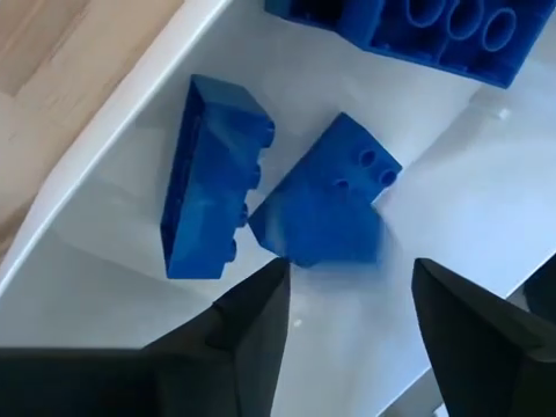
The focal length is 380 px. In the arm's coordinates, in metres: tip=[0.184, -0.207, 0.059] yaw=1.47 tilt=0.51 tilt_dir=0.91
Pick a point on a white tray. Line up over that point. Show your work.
White tray: at (553, 174)
Where the gripper would land: (276, 170)
Gap right in the image ≈ 0.097 m
Gap up in the image ≈ 0.005 m
Image right, in the arm's axes = (cos(yaw), sin(yaw)) = (cos(1.47), sin(1.47)) = (0.101, 0.995)
Image up, in the arm's axes = (-sin(yaw), cos(yaw)) = (-0.995, 0.101)
Move = gap right × image right + gap up × image up = 0.097 × (0.101, 0.995) + 0.005 × (-0.995, 0.101) = (0.005, 0.097) m
New position = tip + move = (0.184, -0.207) + (0.005, 0.097) = (0.189, -0.110) m
Length of the move = √(0.005² + 0.097²) = 0.097 m
Lined up already (within 0.02 m)? 0.097 ≥ 0.02, so no
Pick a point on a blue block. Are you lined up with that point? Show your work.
Blue block: at (333, 198)
Where the gripper would land: (276, 170)
Gap right in the image ≈ 0.017 m
Gap up in the image ≈ -0.007 m
Image right, in the arm's axes = (cos(yaw), sin(yaw)) = (cos(1.47), sin(1.47)) = (0.101, 0.995)
Image up, in the arm's axes = (-sin(yaw), cos(yaw)) = (-0.995, 0.101)
Move = gap right × image right + gap up × image up = 0.017 × (0.101, 0.995) + (-0.007) × (-0.995, 0.101) = (0.009, 0.016) m
New position = tip + move = (0.184, -0.207) + (0.009, 0.016) = (0.193, -0.191) m
Length of the move = √(0.009² + 0.016²) = 0.018 m
Lined up (within 0.02 m)? 0.018 < 0.02, so yes
